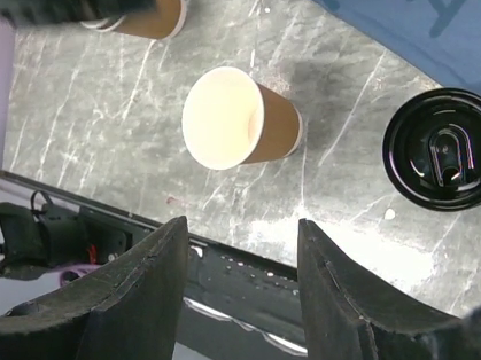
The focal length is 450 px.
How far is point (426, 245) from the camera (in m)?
0.38
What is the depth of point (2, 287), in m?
0.77
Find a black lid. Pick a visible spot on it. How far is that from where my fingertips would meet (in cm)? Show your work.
Where the fingertips would meet: pixel (240, 231), depth ~ 14.9 cm
Black lid: pixel (448, 142), depth ~ 34.0 cm
Forward = object depth - fingertip depth = 34.0 - 14.9 = 19.1 cm
Right of the fingertips ~ 15.0 cm
Down from the fingertips ~ -4.3 cm
Total distance = sqrt(forward**2 + right**2 + down**2) = sqrt(19.1**2 + 15.0**2 + (-4.3)**2) = 24.7 cm
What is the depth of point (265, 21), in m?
0.47
